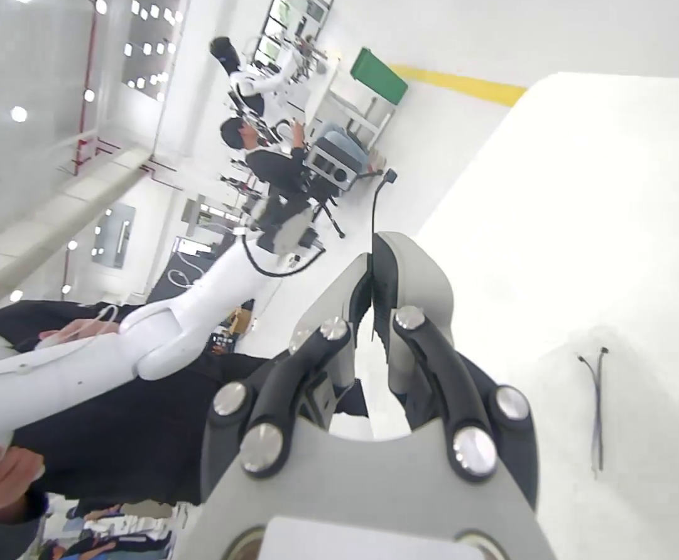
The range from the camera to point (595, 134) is 27.6 cm.
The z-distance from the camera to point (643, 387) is 20.7 cm.
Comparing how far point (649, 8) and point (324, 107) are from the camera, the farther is point (324, 107).
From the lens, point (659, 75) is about 72.7 cm away.
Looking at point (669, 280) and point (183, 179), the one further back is point (183, 179).
